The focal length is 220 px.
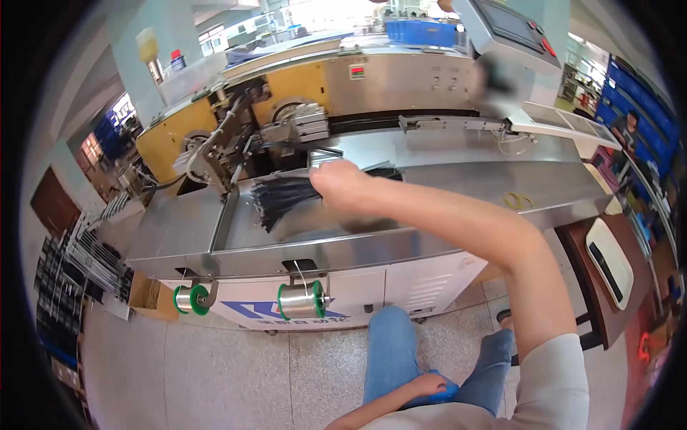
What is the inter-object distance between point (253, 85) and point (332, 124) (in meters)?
0.227

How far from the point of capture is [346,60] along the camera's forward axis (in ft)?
1.169

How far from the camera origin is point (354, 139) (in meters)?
0.481

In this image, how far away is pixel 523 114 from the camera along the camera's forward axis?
345mm

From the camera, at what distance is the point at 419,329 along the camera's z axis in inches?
40.07

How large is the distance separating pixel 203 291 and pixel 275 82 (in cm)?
49.5

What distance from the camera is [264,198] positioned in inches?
13.20

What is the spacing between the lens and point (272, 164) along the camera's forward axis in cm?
54.6

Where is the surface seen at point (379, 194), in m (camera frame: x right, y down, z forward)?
(0.028, -0.035, 0.266)

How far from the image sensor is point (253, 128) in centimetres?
45.3

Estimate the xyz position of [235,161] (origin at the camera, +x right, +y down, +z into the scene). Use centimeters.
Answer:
(-26.2, -13.6, 41.1)

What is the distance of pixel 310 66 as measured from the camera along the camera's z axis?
362mm

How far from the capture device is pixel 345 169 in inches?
11.58

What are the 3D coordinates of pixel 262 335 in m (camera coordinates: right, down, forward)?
(-0.528, 0.621, 1.028)
